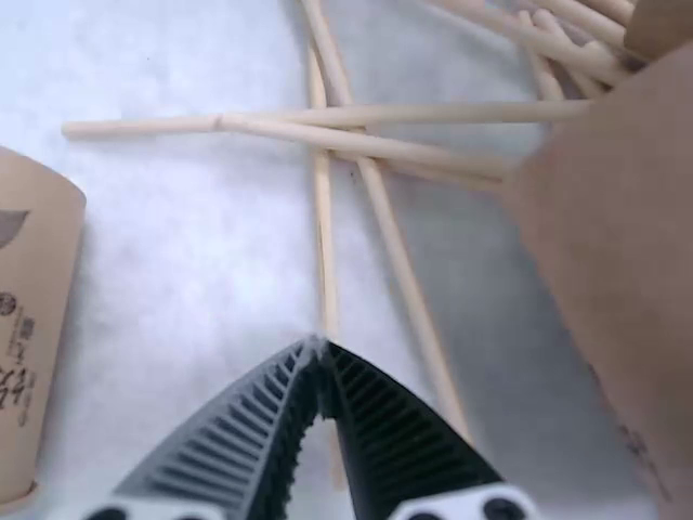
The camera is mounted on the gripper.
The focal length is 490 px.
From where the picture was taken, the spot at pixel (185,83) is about 5.6 in away.
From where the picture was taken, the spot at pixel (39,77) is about 5.9 in away.
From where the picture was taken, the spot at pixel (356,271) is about 5.2 in away.
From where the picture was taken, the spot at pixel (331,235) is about 5.3 in away.
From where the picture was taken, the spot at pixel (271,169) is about 5.4 in away.
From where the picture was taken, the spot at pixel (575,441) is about 4.8 in away.
